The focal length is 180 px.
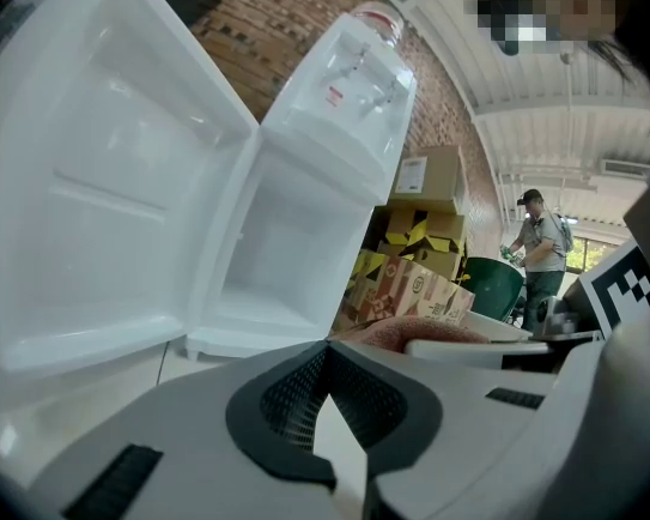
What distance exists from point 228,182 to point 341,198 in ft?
0.748

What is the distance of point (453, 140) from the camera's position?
1.329m

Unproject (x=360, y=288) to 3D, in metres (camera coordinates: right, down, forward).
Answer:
(0.115, 0.091, 0.570)

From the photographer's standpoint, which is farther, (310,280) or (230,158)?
(310,280)

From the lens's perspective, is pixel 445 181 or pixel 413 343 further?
pixel 445 181

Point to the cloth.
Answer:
(408,332)

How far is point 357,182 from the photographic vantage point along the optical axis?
330mm

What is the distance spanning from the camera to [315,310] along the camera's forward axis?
418mm

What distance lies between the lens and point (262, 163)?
0.885 ft

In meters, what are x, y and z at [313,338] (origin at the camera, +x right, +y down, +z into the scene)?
(-0.028, 0.181, 0.400)

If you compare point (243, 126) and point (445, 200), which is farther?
point (445, 200)

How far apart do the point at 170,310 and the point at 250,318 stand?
0.149m

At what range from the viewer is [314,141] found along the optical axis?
0.259 m

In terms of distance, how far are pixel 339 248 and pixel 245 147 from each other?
0.278 metres

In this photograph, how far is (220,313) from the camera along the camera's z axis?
0.297 metres

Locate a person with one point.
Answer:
[538,245]

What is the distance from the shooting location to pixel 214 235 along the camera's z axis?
234 mm

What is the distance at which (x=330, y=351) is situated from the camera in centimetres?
9.8

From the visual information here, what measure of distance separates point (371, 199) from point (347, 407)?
37.1cm
